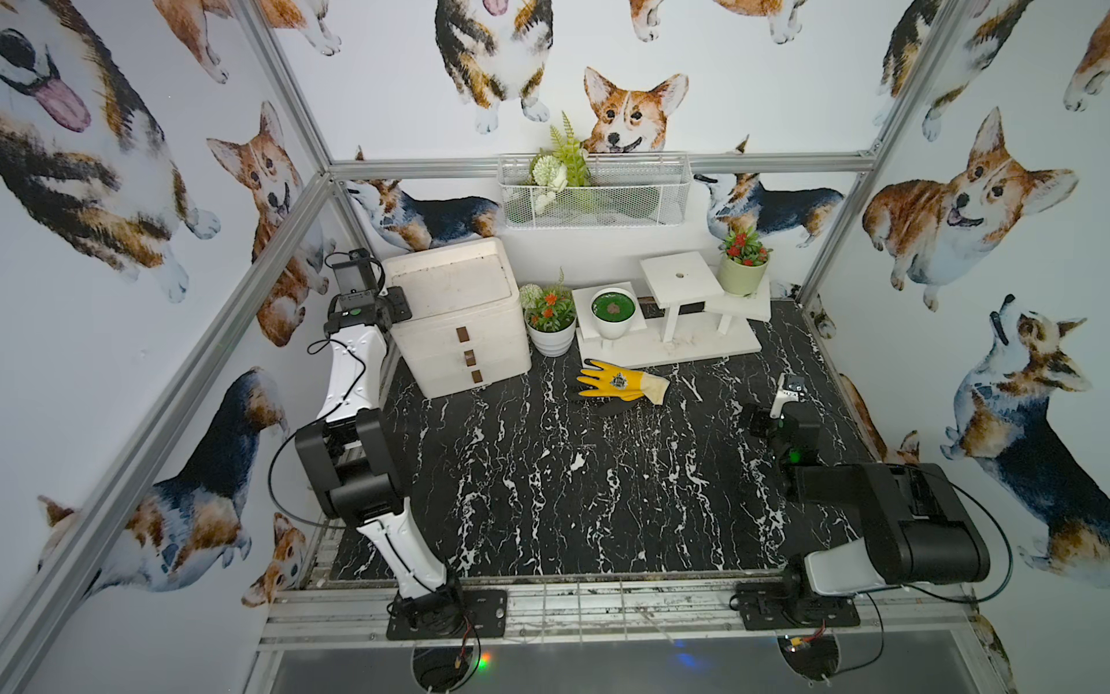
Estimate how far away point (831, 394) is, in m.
1.052
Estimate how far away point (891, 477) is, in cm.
49.4
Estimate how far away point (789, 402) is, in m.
0.767
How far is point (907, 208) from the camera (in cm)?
89.5
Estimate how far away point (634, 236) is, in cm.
111.9
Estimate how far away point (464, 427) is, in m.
0.996
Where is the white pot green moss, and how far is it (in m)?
(614, 309), 0.911 m
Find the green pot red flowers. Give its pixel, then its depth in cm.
(743, 259), 97.3 cm
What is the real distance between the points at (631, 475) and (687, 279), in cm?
44.9
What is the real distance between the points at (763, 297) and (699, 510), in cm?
51.2
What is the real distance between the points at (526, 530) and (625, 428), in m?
0.303
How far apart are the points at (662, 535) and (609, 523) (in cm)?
10.6
